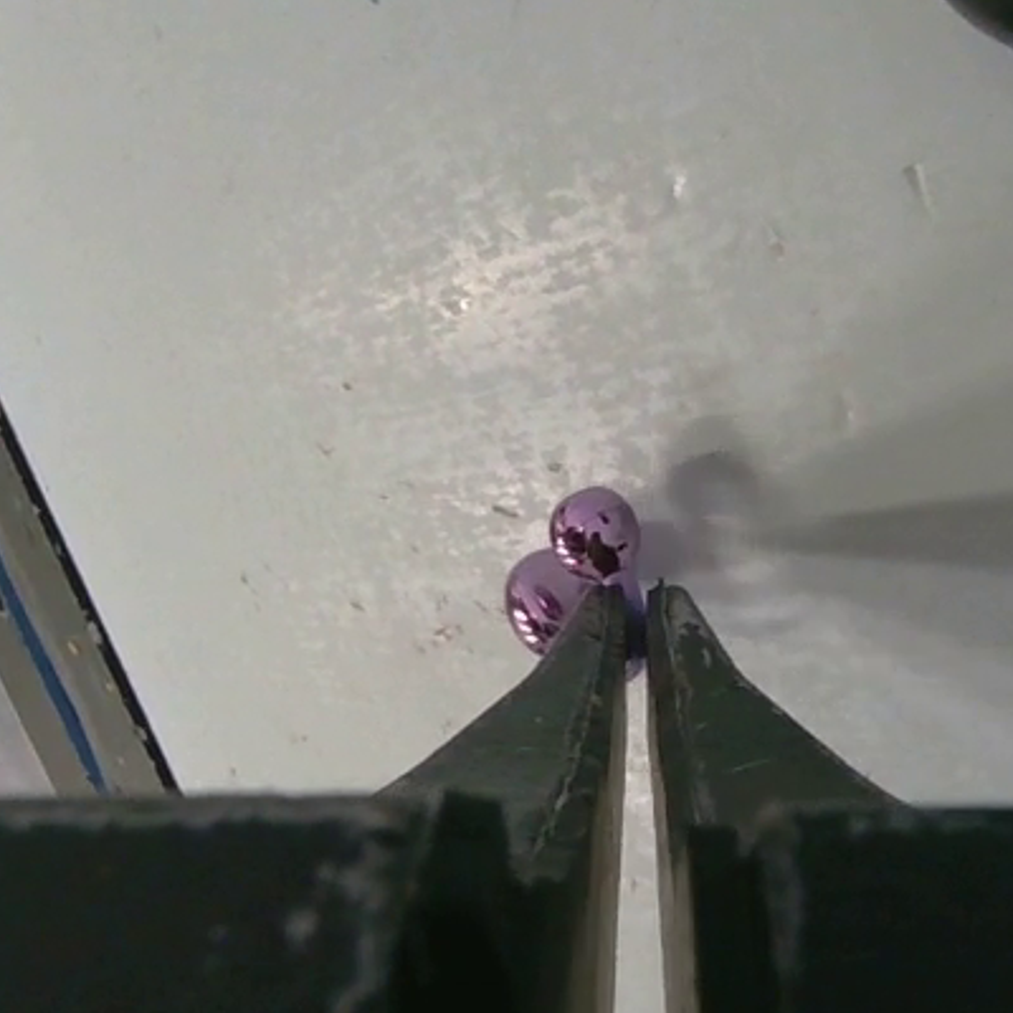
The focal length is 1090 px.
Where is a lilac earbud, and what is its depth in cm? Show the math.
Location: (591, 517)
Edge pixels: (552, 546), (638, 524)
Apparent size = √((638 − 552)² + (546 − 524)²) = 89 px
Actual size ≈ 1.3 cm
Distance = focal length × actual size ÷ apparent size = 1090 × 1.3 ÷ 89 = 15.9 cm
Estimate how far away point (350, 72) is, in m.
0.170
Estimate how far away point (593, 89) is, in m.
0.140
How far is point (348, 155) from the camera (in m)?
0.177
